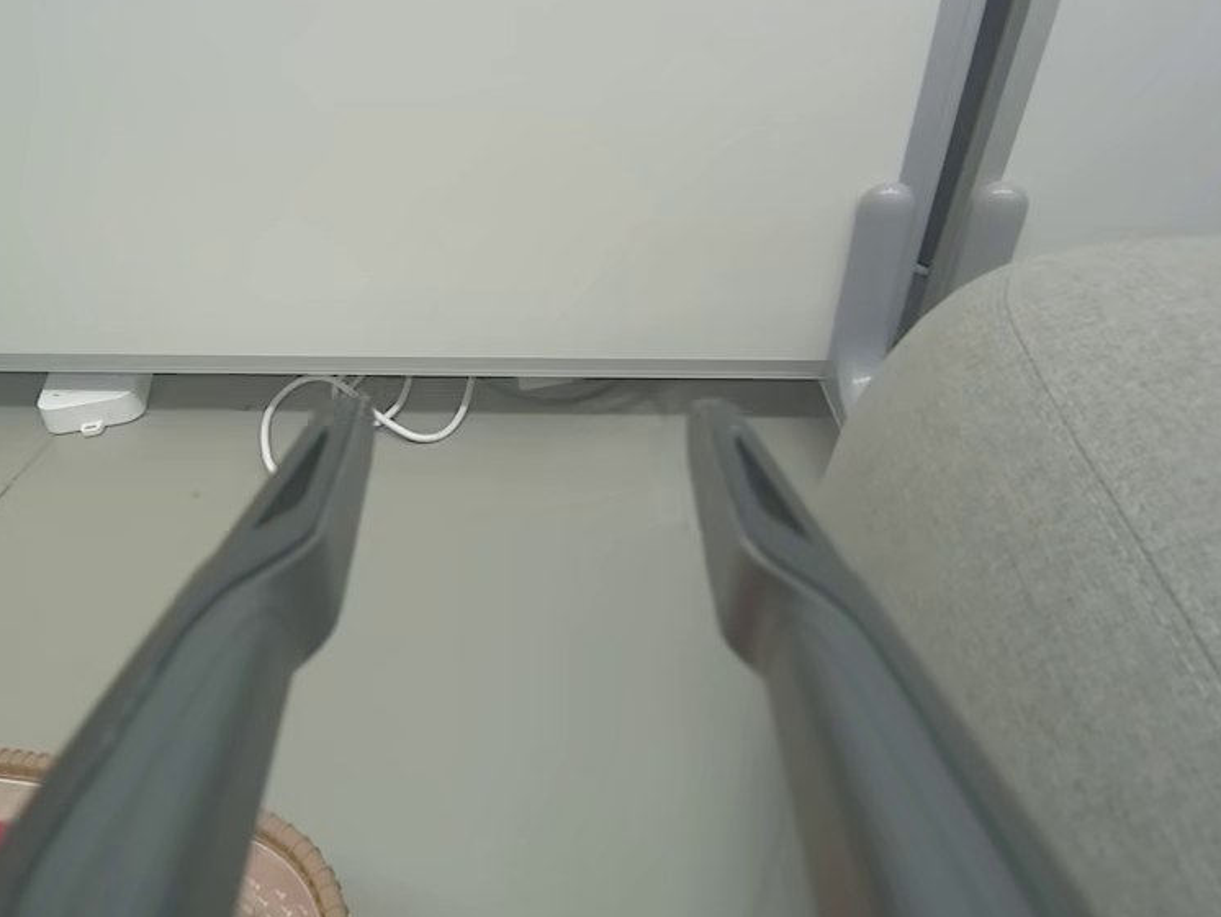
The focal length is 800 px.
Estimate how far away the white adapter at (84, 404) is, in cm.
74.1
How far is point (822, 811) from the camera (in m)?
0.065
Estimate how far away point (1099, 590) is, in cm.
20.2
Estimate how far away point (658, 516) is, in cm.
66.4
